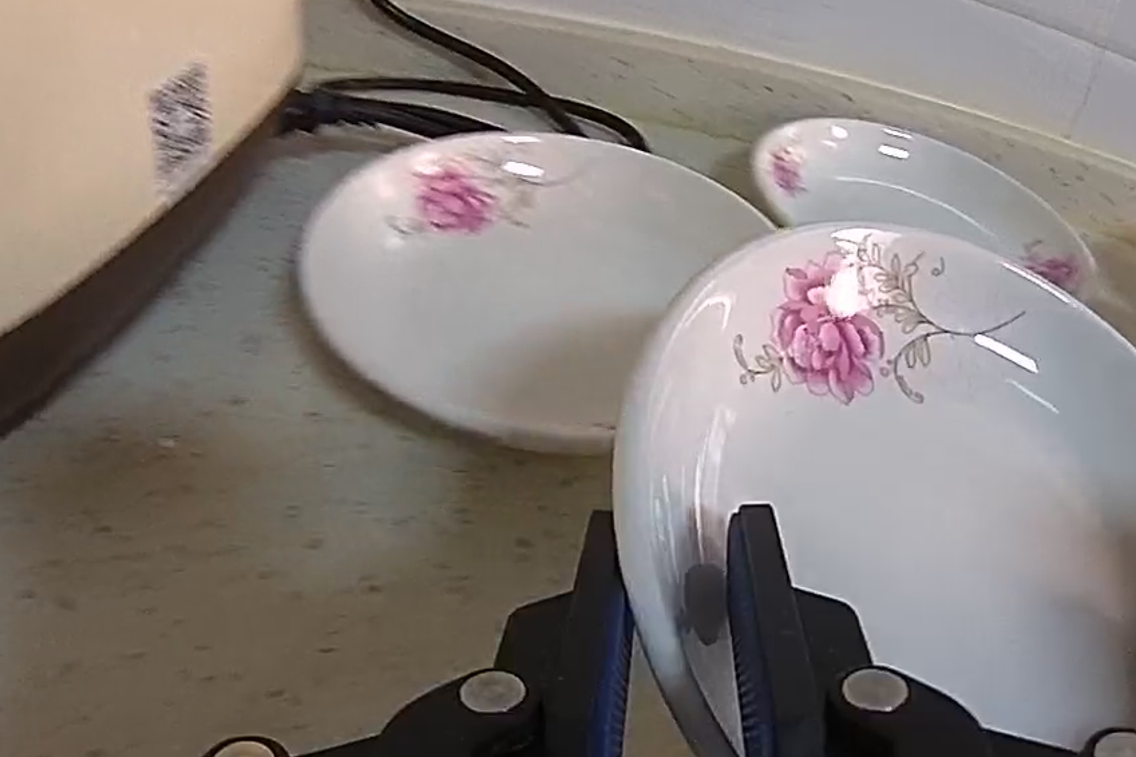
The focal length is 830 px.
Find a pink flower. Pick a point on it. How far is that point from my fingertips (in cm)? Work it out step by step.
Where the fingertips would meet: pixel (673, 525), depth ≈ 13.1 cm
Pink flower: pixel (824, 345), depth ≈ 16.8 cm
Ahead = object depth − fingertip depth = 16.8 − 13.1 = 3.7 cm
Right of the fingertips ≈ 3.1 cm
Down from the fingertips ≈ -2.8 cm
Total distance = √(ahead² + right² + down²) = √(3.7² + 3.1² + (-2.8)²) = 5.6 cm
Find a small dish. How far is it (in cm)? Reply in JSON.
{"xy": [818, 171], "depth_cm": 33.9}
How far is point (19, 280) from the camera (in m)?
0.13
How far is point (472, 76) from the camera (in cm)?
35.3
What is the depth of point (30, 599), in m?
0.13
